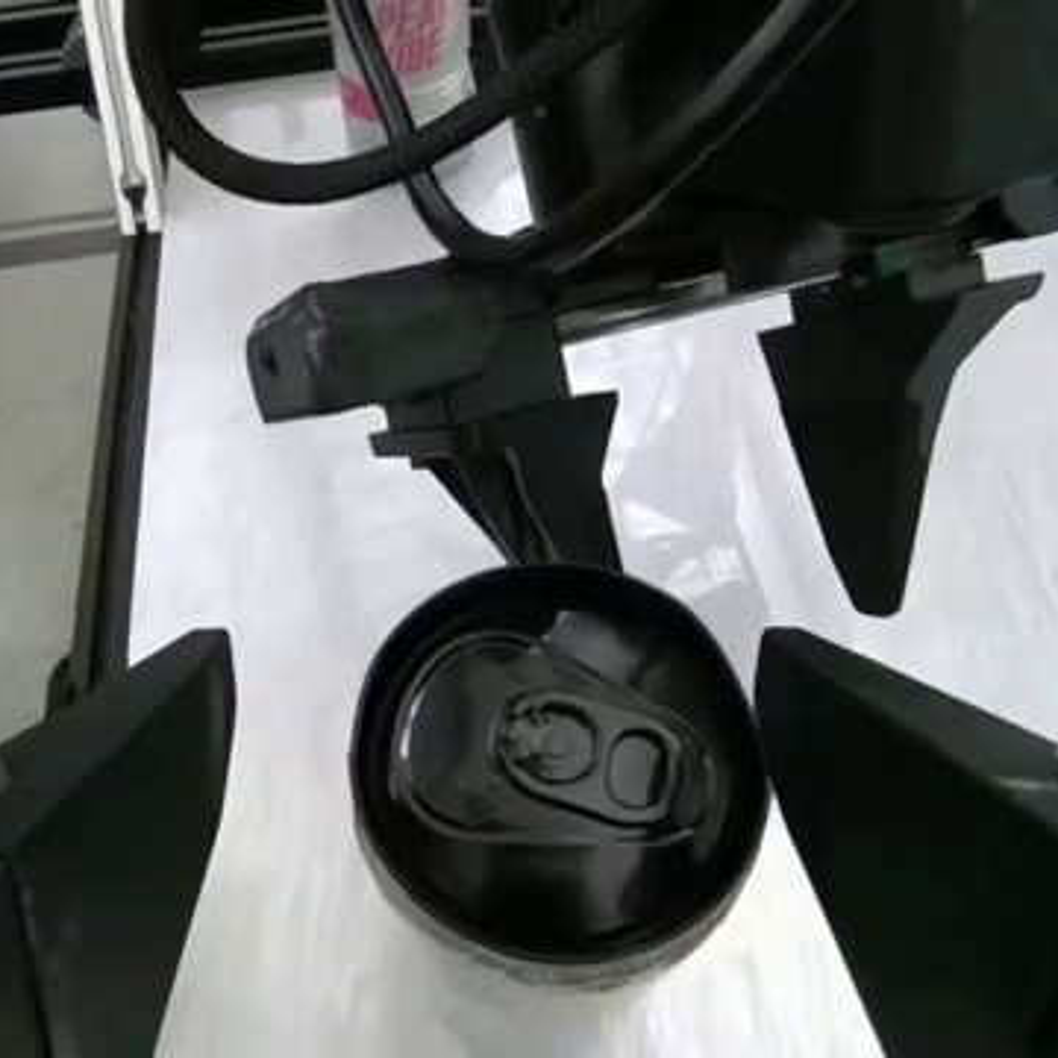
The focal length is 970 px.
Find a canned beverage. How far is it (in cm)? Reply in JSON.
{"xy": [433, 54], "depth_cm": 38.6}
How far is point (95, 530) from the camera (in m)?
0.348
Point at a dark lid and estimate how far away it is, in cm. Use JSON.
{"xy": [559, 768], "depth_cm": 12.7}
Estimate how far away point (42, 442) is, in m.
1.482
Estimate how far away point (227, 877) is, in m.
0.277
